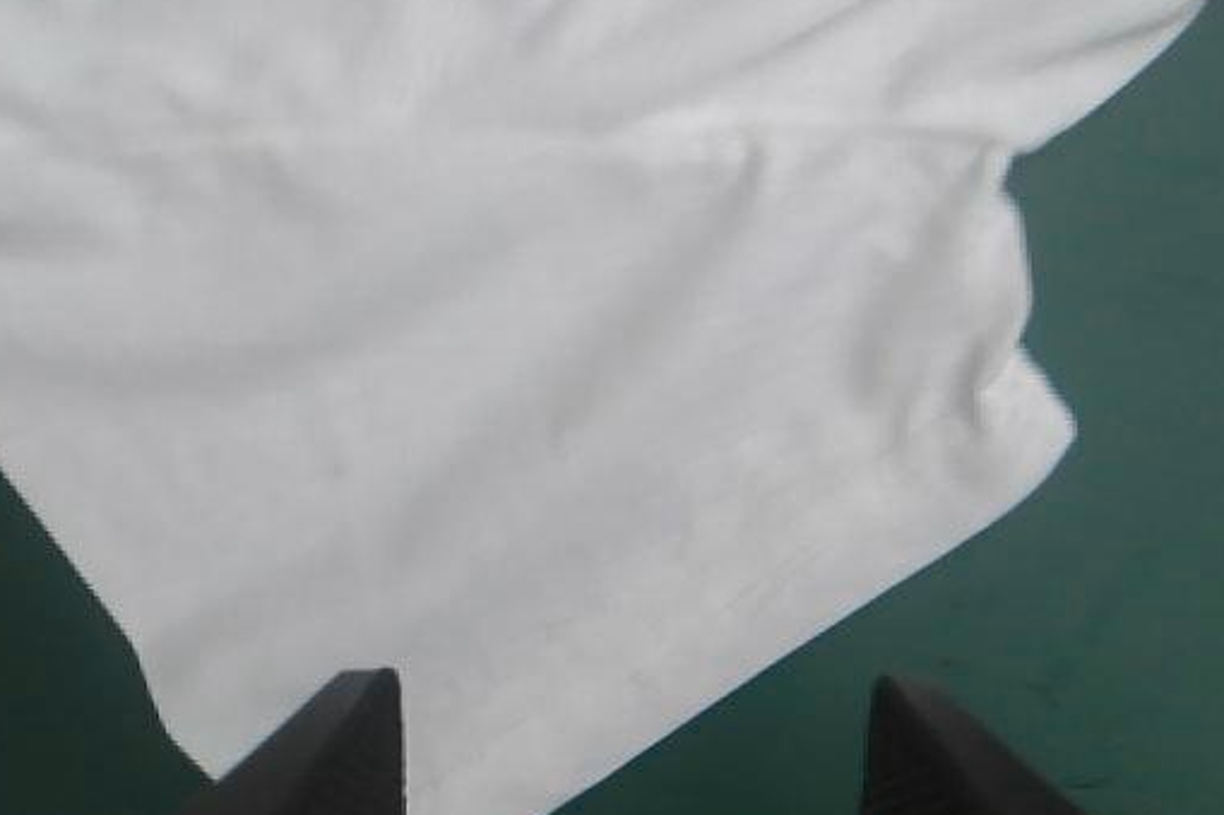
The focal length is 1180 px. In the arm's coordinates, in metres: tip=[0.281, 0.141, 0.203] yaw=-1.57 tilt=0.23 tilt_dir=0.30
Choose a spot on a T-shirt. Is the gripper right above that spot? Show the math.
T-shirt: pixel (525, 287)
Going straight down, the gripper lands at: (668, 524)
Error right in the picture: about -0.030 m
Error up in the picture: about 0.048 m
Picture right, in the arm's axes = (cos(yaw), sin(yaw)) = (cos(-1.57), sin(-1.57)) = (0.001, -1.000)
Picture up, in the arm's axes = (-sin(yaw), cos(yaw)) = (1.000, 0.001)
Move = error right * picture right + error up * picture up = -0.030 * (0.001, -1.000) + 0.048 * (1.000, 0.001) = (0.048, 0.030) m
New position = tip + move = (0.281, 0.141) + (0.048, 0.030) = (0.329, 0.171) m
Length of the move = sqrt(0.048^2 + 0.030^2) = 0.057 m
Lined up (within 0.02 m)? 0.057 >= 0.02, so no
